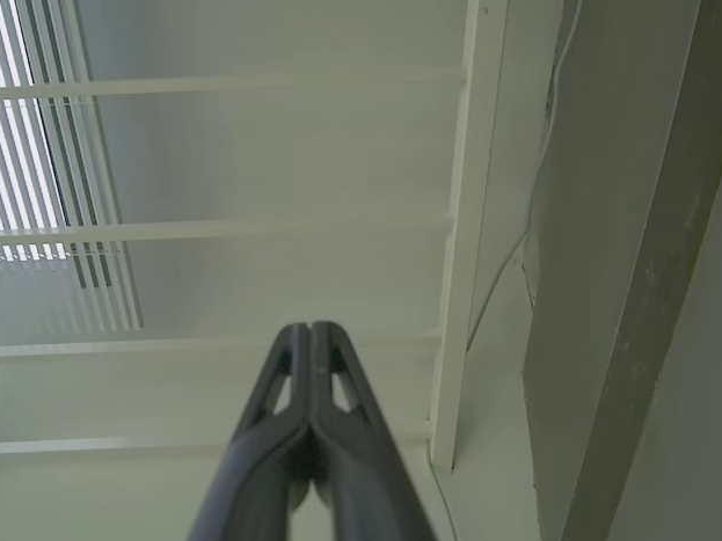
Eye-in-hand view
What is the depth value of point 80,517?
Around 0.913 m
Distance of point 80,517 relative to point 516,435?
Around 0.784 m
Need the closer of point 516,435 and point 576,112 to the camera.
Point 576,112
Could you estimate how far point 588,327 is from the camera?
Around 0.826 m
